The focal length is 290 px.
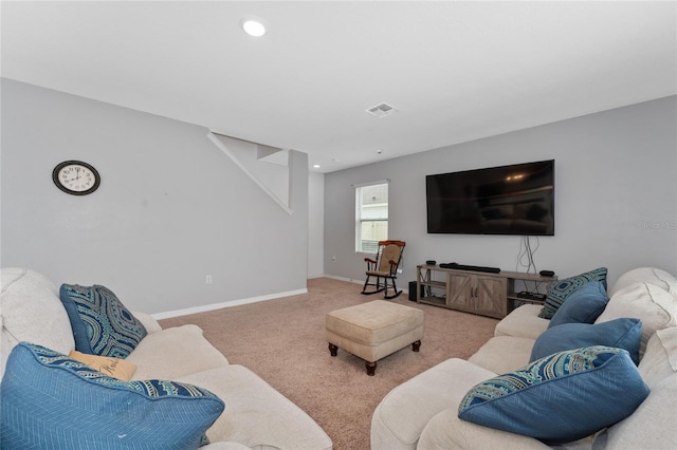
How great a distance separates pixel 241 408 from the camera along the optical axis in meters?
1.18

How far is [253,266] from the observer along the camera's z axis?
15.1ft

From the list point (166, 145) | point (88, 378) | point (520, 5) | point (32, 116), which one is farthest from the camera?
point (166, 145)

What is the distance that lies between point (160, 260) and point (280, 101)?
2470 mm

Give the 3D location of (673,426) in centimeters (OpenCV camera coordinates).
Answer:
(74, 44, 65)

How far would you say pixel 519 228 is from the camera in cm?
394

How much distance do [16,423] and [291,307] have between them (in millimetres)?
3812

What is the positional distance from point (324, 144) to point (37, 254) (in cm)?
368

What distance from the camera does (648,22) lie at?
195 cm

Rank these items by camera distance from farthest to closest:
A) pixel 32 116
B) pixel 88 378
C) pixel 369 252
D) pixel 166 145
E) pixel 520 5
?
pixel 369 252 > pixel 166 145 > pixel 32 116 > pixel 520 5 > pixel 88 378

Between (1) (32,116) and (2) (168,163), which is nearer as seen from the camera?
(1) (32,116)

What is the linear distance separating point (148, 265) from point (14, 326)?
2.69 m

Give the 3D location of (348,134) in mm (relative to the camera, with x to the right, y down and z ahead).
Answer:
(145, -1303, 4246)

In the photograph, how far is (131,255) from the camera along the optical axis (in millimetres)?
3512

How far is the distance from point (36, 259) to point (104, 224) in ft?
2.11

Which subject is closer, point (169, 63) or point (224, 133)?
point (169, 63)

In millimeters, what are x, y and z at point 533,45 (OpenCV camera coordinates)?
(1455, -1336, 2197)

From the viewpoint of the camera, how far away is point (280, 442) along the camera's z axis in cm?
101

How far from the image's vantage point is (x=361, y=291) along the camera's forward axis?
5465 millimetres

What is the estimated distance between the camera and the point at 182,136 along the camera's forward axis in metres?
3.87

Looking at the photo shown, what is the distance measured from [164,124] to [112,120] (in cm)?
53

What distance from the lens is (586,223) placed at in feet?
11.6

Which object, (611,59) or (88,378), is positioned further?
(611,59)
